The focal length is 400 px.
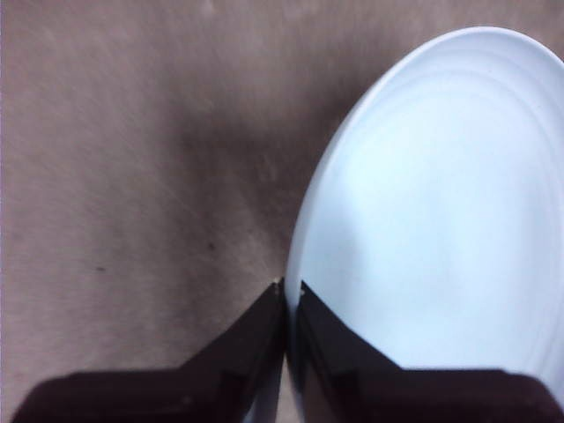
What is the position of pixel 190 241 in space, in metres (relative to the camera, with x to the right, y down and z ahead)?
(-0.070, 0.021, 0.286)

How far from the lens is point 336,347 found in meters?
0.087

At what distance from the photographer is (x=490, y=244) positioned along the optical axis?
0.651ft

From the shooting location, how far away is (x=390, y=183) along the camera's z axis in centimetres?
16.6

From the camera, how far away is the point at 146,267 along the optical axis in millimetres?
279

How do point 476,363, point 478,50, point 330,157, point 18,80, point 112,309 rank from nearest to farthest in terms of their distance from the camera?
point 330,157 → point 478,50 → point 476,363 → point 112,309 → point 18,80

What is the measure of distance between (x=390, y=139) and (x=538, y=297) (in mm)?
131

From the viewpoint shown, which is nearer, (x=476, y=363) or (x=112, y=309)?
(x=476, y=363)

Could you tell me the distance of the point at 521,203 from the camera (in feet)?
0.680

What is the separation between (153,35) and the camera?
325 millimetres

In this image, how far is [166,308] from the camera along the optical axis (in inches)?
10.76

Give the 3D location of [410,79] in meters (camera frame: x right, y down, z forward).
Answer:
(0.048, -0.053, 0.159)

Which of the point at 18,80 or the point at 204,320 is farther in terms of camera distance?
the point at 18,80

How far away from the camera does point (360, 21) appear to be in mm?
345

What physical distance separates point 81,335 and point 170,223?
3.64 inches

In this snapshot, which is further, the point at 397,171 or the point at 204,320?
the point at 204,320

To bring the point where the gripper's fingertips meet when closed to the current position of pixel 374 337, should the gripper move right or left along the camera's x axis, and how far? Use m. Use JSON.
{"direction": "right", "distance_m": 0.035}

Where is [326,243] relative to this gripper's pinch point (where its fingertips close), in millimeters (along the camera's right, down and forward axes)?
(14, -15, 15)

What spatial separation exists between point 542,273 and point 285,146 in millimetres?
187

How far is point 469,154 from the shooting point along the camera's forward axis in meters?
0.186

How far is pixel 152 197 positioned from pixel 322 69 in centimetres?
17.0

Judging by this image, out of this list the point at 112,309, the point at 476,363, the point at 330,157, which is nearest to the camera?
the point at 330,157

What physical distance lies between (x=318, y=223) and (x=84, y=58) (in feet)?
0.891

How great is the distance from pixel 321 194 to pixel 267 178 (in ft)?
0.616

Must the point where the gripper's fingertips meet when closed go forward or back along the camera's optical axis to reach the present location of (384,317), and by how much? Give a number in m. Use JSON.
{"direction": "forward", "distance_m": 0.036}

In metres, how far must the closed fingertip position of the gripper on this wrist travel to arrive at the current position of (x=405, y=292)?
0.066

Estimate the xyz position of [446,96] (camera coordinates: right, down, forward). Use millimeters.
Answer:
(67, -49, 172)
